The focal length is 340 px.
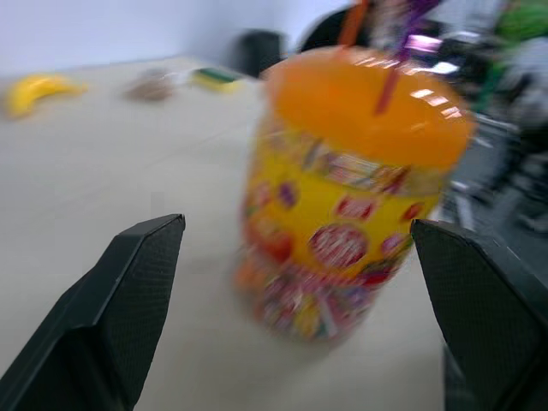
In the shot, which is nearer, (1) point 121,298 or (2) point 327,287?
(1) point 121,298

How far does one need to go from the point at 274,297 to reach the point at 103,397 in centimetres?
18.0

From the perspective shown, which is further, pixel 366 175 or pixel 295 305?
pixel 295 305

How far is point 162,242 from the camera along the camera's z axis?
0.277 feet

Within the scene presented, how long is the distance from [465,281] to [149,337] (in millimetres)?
71

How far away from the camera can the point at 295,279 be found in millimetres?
216

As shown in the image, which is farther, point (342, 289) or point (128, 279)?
point (342, 289)

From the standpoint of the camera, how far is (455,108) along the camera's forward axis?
166 millimetres

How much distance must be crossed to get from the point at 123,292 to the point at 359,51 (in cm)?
19.6

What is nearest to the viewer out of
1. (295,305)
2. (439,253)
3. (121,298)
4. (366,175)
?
(121,298)

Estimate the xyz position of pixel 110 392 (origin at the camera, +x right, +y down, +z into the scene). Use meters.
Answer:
(-0.030, 0.035, 0.062)

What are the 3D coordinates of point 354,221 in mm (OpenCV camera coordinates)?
(42, 8, 175)

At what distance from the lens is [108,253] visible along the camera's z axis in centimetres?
7.0

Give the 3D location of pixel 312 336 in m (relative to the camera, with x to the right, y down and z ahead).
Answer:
(0.030, 0.097, 0.250)

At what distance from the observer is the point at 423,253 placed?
9.7 cm

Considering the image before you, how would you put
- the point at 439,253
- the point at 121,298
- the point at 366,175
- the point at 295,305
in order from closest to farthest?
the point at 121,298, the point at 439,253, the point at 366,175, the point at 295,305

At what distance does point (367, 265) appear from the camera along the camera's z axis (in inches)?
7.71

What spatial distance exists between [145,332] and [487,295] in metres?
0.071

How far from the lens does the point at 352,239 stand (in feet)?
0.600

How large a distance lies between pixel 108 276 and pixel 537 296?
79mm

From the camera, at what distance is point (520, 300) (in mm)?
60

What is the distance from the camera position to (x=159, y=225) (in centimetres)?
8.5
